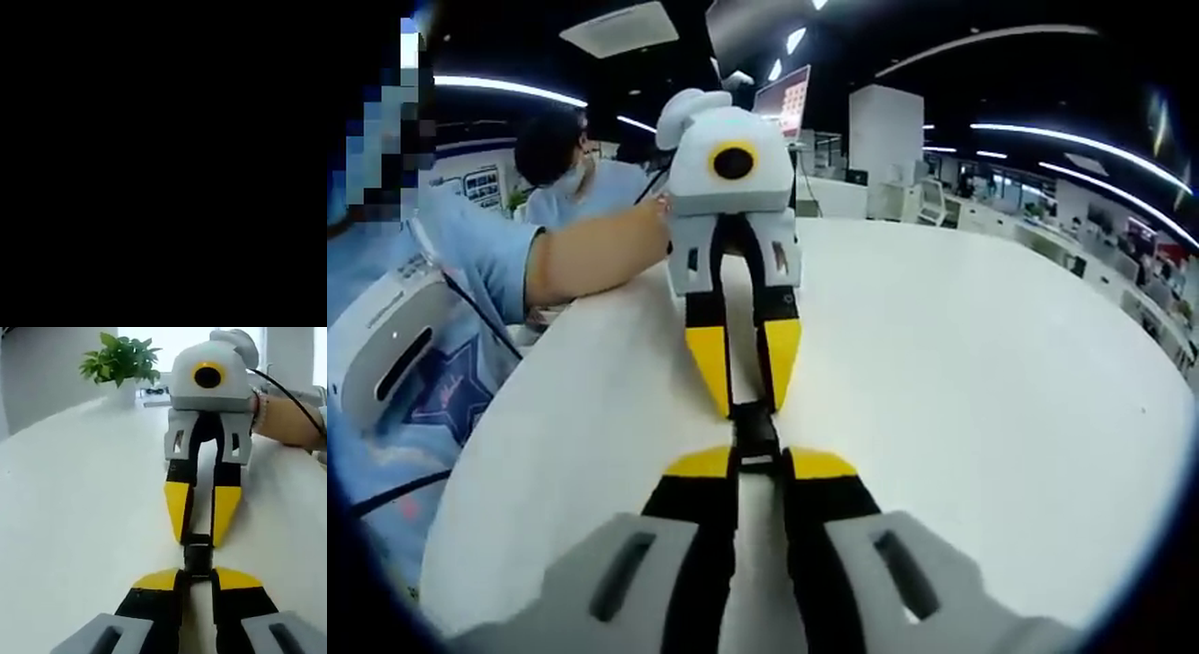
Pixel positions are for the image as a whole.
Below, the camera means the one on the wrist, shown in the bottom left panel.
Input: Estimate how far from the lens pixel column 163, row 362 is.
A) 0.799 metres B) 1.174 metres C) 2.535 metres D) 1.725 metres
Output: D
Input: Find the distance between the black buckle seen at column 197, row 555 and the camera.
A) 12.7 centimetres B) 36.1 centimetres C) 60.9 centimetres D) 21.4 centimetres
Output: A
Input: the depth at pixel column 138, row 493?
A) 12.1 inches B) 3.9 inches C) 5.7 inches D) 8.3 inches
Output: D
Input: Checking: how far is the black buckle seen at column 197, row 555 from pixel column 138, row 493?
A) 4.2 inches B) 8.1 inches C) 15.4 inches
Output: A
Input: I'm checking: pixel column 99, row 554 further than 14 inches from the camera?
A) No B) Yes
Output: A
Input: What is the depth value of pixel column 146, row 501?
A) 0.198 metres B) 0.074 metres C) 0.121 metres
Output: A
